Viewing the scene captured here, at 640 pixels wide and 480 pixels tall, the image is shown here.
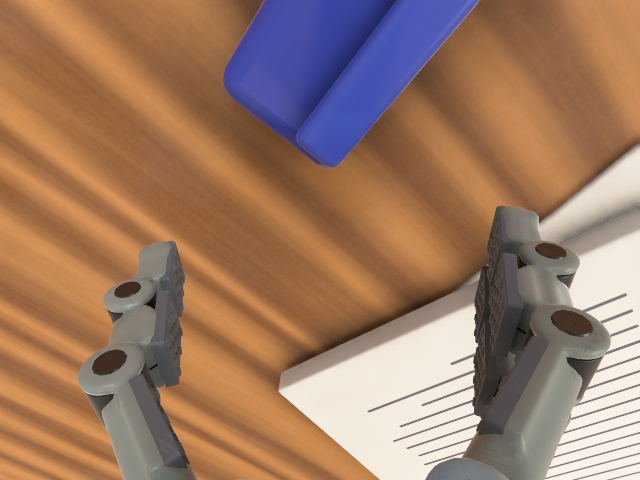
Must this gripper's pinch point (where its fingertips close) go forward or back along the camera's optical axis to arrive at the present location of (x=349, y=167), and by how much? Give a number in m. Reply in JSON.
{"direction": "forward", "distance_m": 0.031}

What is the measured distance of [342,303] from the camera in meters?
0.221

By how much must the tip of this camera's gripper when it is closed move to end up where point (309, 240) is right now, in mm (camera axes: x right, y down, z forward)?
(-9, -7, 53)

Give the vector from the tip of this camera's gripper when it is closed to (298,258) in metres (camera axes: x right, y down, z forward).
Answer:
(-0.016, 0.003, 0.059)

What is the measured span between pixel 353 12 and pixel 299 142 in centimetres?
4.1

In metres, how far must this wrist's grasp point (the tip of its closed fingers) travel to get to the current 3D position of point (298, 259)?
0.062

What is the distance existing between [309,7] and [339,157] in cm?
4.4

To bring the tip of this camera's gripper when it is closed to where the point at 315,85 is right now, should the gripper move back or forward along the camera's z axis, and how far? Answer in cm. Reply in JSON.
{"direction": "back", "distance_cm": 2.7}

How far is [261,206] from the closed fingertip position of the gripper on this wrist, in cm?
6.0

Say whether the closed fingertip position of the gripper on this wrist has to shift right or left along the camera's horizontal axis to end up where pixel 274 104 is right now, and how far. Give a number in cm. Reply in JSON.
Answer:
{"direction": "left", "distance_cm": 1.9}

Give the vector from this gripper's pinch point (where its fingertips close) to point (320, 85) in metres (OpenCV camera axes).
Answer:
(-0.004, -0.057, -0.027)

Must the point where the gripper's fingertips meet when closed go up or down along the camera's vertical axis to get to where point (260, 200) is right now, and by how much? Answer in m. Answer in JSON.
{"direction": "up", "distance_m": 0.027}

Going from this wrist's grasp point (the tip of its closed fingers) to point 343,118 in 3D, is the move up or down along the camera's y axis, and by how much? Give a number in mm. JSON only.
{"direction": "up", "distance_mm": 46}

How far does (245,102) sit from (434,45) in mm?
61

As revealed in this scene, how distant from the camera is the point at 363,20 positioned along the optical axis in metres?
0.109

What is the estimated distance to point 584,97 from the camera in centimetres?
15.7

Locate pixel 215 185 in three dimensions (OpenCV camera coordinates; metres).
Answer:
(-0.052, -0.027, 0.184)

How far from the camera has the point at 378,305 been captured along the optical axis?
0.723 ft

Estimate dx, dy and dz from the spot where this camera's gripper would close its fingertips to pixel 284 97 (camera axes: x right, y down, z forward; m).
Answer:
(-0.015, -0.054, -0.025)

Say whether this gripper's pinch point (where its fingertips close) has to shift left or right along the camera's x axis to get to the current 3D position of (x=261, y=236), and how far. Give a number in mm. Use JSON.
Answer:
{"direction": "left", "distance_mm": 35}
